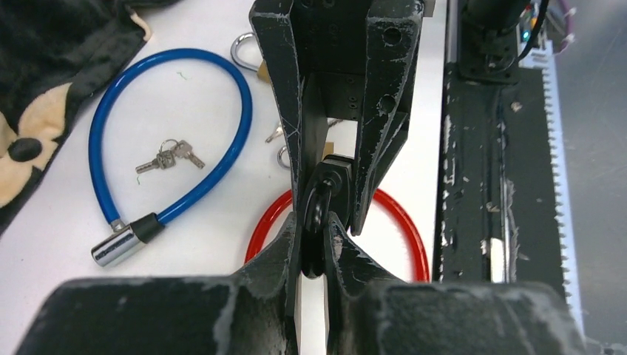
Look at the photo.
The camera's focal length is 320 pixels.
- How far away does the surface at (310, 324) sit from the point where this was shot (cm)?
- Close to 28.1 centimetres.
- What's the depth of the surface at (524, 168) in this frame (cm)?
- Roughly 33.3 centimetres from the viewpoint.
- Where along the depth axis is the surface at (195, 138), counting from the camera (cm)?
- Around 34.8 centimetres.
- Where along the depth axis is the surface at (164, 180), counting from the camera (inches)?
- 13.0 inches or so.
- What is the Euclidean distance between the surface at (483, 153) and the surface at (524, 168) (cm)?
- They're about 4.3 centimetres apart.
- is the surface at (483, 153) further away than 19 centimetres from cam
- yes
